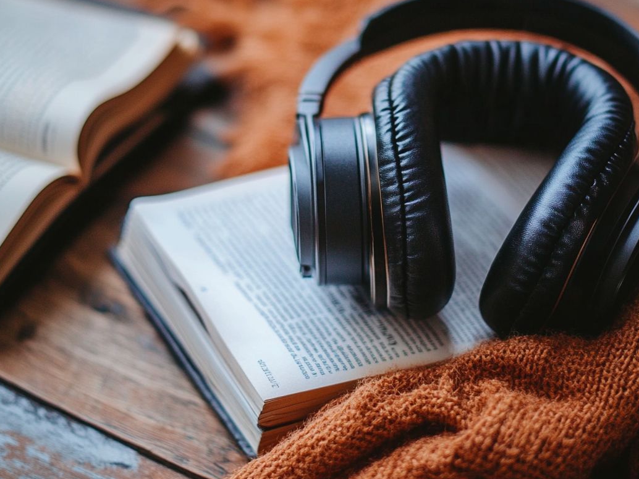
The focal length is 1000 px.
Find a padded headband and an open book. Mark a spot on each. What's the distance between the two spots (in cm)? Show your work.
Padded headband: at (529, 20), depth ≈ 47.5 cm
Open book: at (287, 313), depth ≈ 43.2 cm
Difference across the image ≈ 17.5 cm
Depth difference = 47.5 − 43.2 = 4.3 cm
Straight-line distance = √(difference across the image² + depth difference²) = √(17.5² + 4.3²) = 18.0 cm
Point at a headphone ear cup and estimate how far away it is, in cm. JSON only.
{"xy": [411, 203], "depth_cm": 38.7}
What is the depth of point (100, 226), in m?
0.496
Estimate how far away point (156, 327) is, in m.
0.457
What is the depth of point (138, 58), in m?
0.520
